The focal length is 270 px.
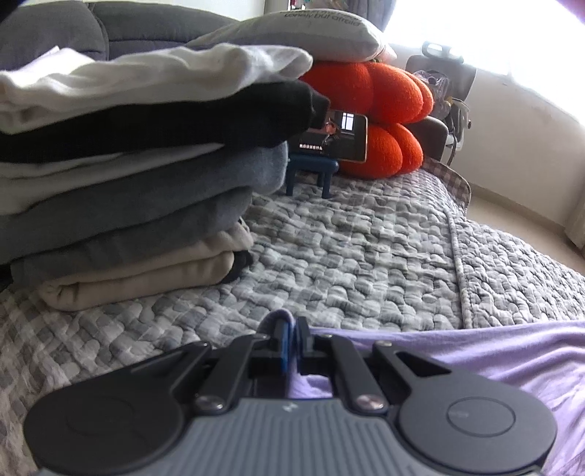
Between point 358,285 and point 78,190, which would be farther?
point 358,285

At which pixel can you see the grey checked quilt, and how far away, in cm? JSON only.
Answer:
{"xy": [347, 249], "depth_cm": 28.1}

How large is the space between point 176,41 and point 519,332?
2.345 feet

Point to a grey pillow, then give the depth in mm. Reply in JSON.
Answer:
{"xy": [311, 33], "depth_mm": 336}

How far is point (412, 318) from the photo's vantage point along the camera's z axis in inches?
8.08

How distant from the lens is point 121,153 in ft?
0.425

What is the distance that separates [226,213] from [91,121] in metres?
0.113

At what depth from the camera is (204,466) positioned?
4.0cm

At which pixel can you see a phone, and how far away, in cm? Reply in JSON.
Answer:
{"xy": [336, 135], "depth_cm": 36.4}

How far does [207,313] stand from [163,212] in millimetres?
84

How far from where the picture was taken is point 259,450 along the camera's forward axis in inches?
1.81

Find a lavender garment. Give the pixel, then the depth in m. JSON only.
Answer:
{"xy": [493, 351], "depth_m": 0.147}

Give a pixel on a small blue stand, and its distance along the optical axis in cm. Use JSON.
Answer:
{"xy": [314, 168], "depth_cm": 36.5}

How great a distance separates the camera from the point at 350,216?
0.328m

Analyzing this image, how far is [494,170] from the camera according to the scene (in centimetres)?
166.9

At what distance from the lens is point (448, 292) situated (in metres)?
0.230

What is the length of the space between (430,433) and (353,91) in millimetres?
477

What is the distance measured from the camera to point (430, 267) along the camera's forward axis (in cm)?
26.4

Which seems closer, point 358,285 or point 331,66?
point 358,285

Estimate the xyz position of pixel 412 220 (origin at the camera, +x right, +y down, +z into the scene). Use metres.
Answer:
(0.168, -0.052, 0.345)

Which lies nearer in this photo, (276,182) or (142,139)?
(142,139)

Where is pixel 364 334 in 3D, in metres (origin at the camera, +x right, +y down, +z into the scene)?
(0.055, 0.055, 0.189)
